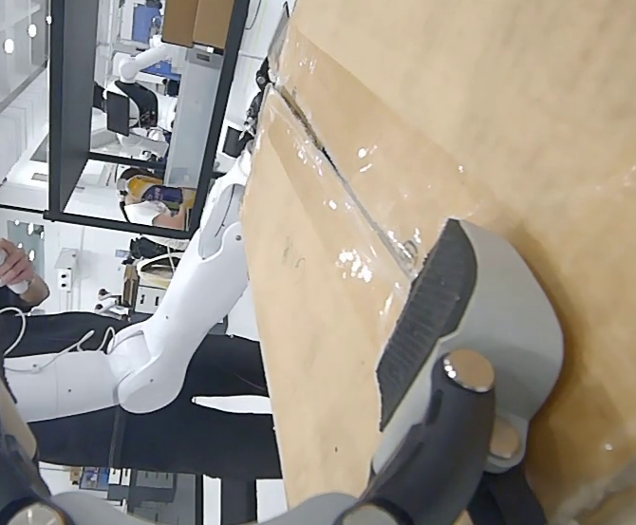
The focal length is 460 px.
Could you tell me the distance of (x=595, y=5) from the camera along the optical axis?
91mm

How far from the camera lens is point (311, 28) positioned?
24.8cm

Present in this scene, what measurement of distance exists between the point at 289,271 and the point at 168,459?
31.86 inches

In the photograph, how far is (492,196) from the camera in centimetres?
11.5

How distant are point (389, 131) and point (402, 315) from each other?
81mm

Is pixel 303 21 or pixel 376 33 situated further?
pixel 303 21

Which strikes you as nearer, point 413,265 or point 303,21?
point 413,265

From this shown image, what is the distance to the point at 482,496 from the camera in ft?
0.303

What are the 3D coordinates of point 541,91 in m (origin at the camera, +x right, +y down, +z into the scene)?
(0.046, -0.035, 0.103)

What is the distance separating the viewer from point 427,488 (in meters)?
0.073

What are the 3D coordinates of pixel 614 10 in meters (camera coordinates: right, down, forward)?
(0.054, -0.045, 0.087)

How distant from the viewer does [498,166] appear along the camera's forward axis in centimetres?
11.4

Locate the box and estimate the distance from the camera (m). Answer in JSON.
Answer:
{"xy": [580, 39], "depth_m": 0.094}

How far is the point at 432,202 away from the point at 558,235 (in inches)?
1.73

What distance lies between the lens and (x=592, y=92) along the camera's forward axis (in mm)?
92

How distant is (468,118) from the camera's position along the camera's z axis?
125 millimetres

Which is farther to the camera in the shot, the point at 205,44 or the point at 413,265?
the point at 205,44

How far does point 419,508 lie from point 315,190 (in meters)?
0.163
